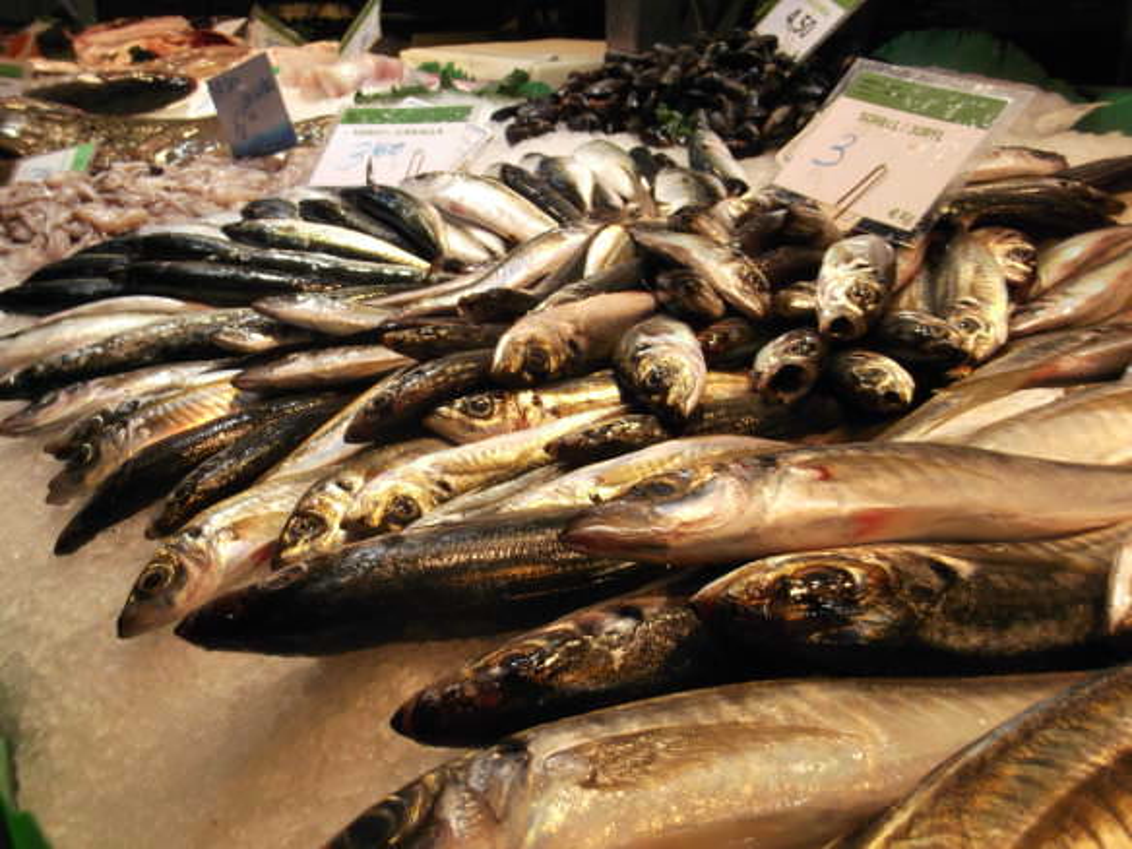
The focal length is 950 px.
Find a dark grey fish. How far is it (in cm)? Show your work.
Pixel: (413, 588)
Opposite edges: (177, 627), (654, 568)
Size in pixels = √((654 - 177)² + (627 - 568)²) = 481 px
Real size ≈ 21.6 cm
Depth = focal length · real size / size in pixels = 950 · 21.6 / 481 = 42.7 cm
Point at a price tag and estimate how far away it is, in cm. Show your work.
Pixel: (894, 142)
Opposite edges: (784, 188), (1028, 90)
Size in pixels = √((1028 - 784)² + (188 - 90)²) = 263 px
Real size ≈ 18.1 cm
Depth = focal length · real size / size in pixels = 950 · 18.1 / 263 = 65.4 cm
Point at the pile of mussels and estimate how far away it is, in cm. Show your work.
Pixel: (683, 92)
Opposite edges: (497, 115), (830, 84)
Size in pixels = √((830 - 497)² + (115 - 84)²) = 334 px
Real size ≈ 39.3 cm
Depth = focal length · real size / size in pixels = 950 · 39.3 / 334 = 111.8 cm
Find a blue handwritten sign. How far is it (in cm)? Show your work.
Pixel: (252, 109)
Opposite edges: (237, 66), (268, 152)
Size in pixels = √((268 - 237)² + (152 - 66)²) = 91 px
Real size ≈ 10.1 cm
Depth = focal length · real size / size in pixels = 950 · 10.1 / 91 = 105.4 cm
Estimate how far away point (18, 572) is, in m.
0.55
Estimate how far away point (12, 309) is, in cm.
86.1
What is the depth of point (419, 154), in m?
1.01
